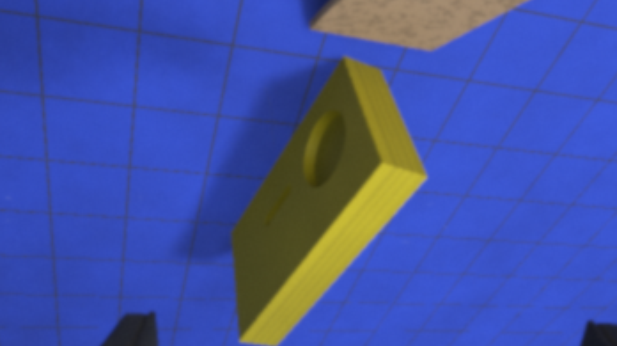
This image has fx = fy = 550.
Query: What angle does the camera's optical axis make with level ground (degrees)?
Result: 44
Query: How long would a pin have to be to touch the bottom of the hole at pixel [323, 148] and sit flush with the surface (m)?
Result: 0.006
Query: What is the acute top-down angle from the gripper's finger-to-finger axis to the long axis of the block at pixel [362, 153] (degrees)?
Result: 63
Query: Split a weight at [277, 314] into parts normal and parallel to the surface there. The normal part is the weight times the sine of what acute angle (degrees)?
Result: 90
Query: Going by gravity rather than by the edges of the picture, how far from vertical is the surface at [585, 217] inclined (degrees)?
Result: 90
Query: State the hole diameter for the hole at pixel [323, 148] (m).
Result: 0.034
